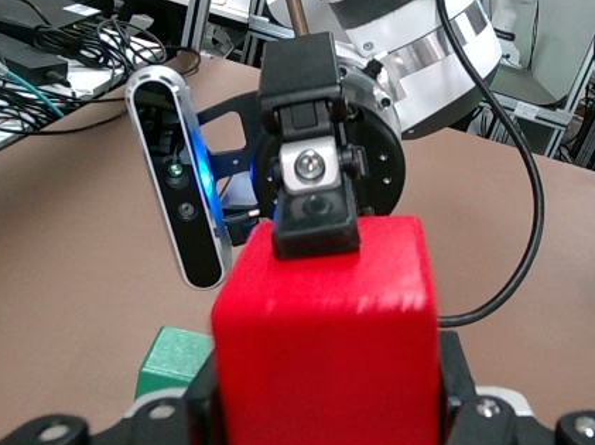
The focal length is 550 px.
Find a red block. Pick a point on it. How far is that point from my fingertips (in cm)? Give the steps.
Where the fingertips would meet: at (338, 358), depth ≈ 16.4 cm
Red block: at (327, 339), depth ≈ 11.8 cm
Forward = object depth - fingertip depth = 11.8 - 16.4 = -4.6 cm
Right of the fingertips ≈ 0.0 cm
Down from the fingertips ≈ -2.2 cm
Distance = sqrt(forward^2 + right^2 + down^2) = sqrt((-4.6)^2 + 0.0^2 + (-2.2)^2) = 5.1 cm
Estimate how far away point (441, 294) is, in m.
0.710
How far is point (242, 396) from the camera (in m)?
0.122
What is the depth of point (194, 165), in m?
0.268
